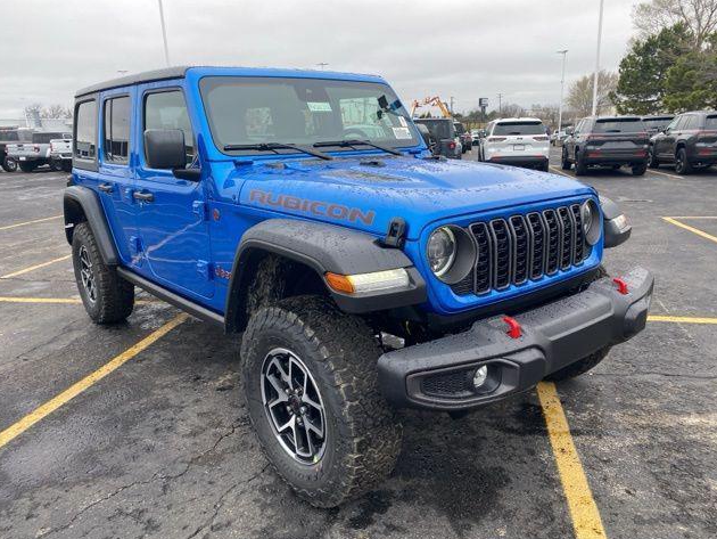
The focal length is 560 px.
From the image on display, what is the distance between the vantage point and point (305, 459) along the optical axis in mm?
2660

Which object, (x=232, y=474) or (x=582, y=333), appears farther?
(x=232, y=474)

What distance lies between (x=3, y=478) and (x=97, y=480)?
511mm

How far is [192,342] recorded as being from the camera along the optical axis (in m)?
4.64

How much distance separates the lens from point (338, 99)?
3.78 meters

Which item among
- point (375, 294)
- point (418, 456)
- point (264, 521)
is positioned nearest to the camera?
point (375, 294)

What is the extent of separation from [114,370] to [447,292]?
2912 mm

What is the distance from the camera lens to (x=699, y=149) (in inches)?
587

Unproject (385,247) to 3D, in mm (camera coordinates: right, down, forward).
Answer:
(107, -86, 2250)

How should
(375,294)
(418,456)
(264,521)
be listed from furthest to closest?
(418,456) → (264,521) → (375,294)

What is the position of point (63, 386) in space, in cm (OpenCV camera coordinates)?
(-206, 82, 393)

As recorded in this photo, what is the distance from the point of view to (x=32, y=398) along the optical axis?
3.78m

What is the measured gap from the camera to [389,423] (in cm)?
233

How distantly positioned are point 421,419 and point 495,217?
1444 mm

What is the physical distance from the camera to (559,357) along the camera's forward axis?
234 cm

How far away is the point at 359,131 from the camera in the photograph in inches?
149

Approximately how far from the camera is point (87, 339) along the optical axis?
480 centimetres

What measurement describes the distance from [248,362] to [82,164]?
10.4ft

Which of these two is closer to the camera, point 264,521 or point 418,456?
point 264,521

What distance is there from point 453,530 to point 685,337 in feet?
9.65

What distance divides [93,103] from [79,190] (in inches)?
29.0

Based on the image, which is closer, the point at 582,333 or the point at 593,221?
the point at 582,333

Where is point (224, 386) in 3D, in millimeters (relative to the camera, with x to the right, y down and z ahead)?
(-908, 796, 3828)
